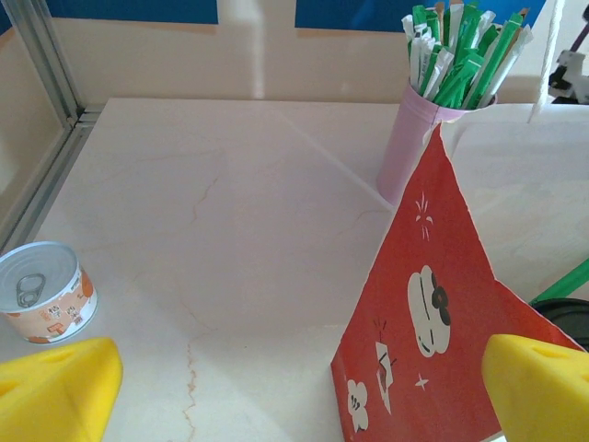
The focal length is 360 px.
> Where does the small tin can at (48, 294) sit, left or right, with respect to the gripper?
Left.
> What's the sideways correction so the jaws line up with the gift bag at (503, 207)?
Right: 121 mm.
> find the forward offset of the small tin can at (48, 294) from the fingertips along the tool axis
About 178 mm.
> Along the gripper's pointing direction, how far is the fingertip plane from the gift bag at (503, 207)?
About 126 mm.
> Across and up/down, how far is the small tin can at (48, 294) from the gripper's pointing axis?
Left: 214 mm, then down: 118 mm.
